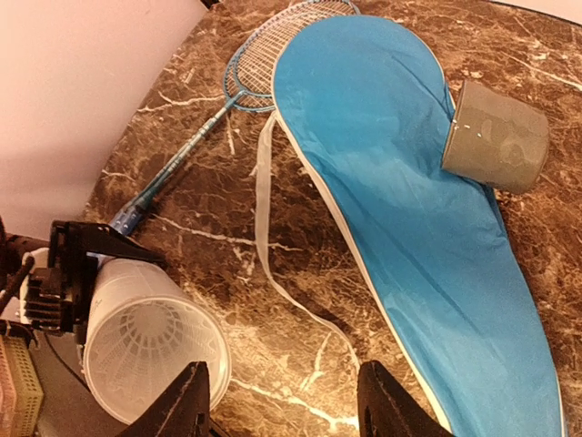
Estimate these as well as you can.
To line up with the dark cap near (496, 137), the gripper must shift right.
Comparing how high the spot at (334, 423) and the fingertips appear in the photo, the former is lower.
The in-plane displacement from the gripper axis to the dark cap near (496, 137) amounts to 17.2 centimeters to the right and 5.8 centimeters up.
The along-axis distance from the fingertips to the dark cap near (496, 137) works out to 15.3 centimeters.
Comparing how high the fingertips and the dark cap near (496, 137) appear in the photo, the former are lower.
